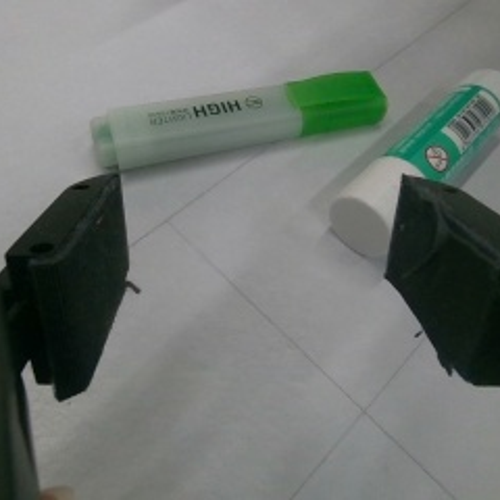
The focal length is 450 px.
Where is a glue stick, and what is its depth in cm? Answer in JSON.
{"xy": [417, 157], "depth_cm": 15.5}
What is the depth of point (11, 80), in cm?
19.8
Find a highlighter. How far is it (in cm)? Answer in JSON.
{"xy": [236, 115], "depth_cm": 17.6}
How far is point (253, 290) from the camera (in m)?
0.155
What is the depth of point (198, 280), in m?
0.155
